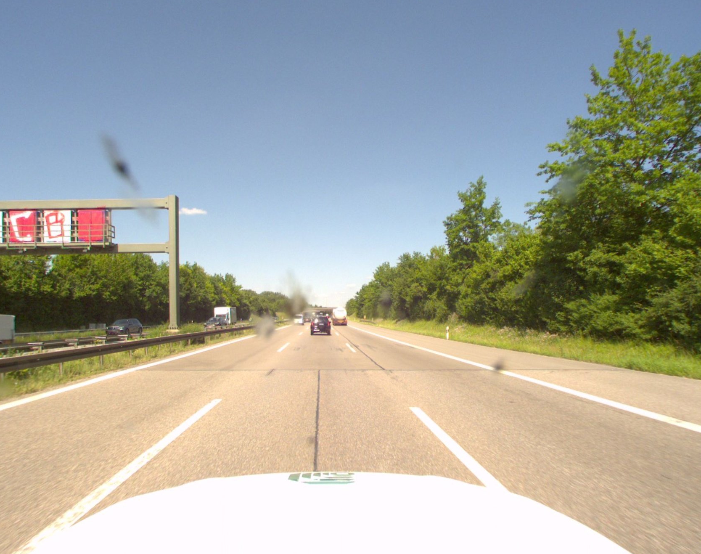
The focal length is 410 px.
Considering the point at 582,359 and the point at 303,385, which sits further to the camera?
the point at 582,359

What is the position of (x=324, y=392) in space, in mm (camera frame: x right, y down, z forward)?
(-545, 2285, 7959)

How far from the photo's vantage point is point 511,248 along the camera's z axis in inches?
1320

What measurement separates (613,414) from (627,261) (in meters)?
17.3

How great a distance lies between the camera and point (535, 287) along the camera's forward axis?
2778 centimetres

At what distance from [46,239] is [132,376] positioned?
17.0 metres

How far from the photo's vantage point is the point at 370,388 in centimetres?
839

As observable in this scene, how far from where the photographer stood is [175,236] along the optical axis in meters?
22.1

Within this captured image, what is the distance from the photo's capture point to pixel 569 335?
2255cm

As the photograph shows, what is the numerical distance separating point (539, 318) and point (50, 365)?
2634 cm

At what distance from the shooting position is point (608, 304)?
20692mm

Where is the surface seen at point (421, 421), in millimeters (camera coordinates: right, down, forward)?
(990, 2042, 5732)

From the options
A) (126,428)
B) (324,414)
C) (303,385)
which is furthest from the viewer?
(303,385)

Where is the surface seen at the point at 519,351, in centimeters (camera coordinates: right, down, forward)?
(759, 339, 1905)

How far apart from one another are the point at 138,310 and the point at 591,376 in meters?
66.1

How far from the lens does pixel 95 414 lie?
19.4ft

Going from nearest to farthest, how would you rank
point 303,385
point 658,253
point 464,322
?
1. point 303,385
2. point 658,253
3. point 464,322

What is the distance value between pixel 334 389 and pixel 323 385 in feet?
2.03

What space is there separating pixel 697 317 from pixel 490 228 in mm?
29687

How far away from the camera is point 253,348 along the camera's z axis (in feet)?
61.8

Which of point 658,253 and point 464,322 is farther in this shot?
point 464,322

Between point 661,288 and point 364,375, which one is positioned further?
point 661,288

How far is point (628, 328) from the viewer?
61.5 feet
